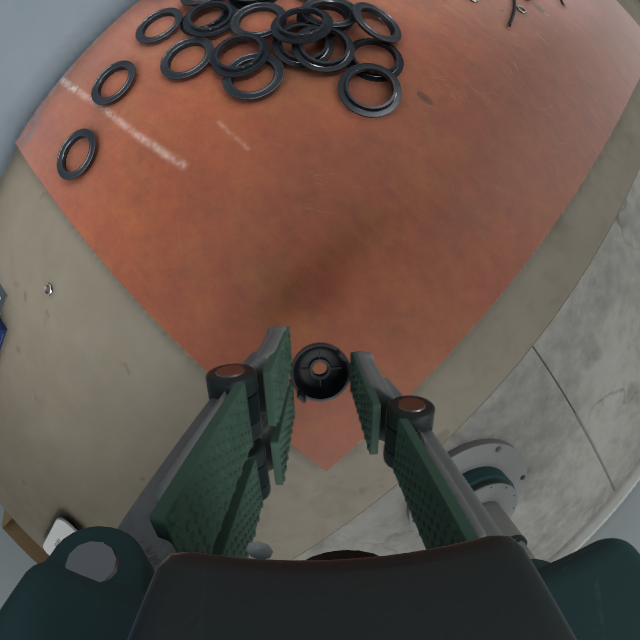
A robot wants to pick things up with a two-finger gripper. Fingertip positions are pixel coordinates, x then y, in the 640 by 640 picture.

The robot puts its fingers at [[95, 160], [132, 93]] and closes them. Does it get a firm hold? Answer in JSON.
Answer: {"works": false, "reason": "slips"}

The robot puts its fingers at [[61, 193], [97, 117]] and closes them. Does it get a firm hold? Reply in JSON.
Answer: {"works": true}

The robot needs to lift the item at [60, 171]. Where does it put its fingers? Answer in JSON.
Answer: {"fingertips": [[62, 188], [96, 121]]}

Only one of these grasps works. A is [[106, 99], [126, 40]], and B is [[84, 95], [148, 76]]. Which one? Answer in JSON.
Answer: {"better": "B", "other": "finger_hits_object"}

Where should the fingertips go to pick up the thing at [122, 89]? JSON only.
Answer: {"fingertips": [[90, 111], [141, 57]]}

